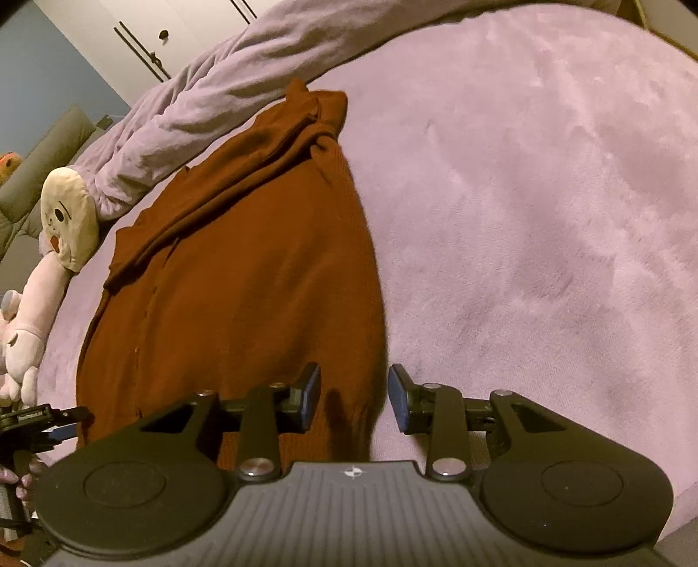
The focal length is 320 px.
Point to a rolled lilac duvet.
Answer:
(196, 114)

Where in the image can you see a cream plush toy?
(70, 217)

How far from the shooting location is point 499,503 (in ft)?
0.14

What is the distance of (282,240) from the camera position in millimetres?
227

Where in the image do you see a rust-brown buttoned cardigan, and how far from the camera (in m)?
[244, 271], 0.226 m

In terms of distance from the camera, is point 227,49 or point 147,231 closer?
point 147,231

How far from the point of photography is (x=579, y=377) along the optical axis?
10.8cm

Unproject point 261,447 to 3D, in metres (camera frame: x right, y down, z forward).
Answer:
(-0.020, 0.033, 0.063)

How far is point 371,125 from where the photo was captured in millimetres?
276

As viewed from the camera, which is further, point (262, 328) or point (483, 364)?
point (262, 328)

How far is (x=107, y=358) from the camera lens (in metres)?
0.31

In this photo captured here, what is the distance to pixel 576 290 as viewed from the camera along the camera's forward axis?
0.12 meters

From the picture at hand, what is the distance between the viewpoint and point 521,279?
139 mm

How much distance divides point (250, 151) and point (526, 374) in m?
0.36

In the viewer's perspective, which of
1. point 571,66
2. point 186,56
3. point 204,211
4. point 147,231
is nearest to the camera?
point 571,66

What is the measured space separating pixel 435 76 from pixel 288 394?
33.3 cm

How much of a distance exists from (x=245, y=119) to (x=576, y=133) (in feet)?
1.75

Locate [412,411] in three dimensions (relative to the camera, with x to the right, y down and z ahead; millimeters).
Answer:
(18, 35, 92)

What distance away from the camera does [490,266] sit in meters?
0.15

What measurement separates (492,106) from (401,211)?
129mm
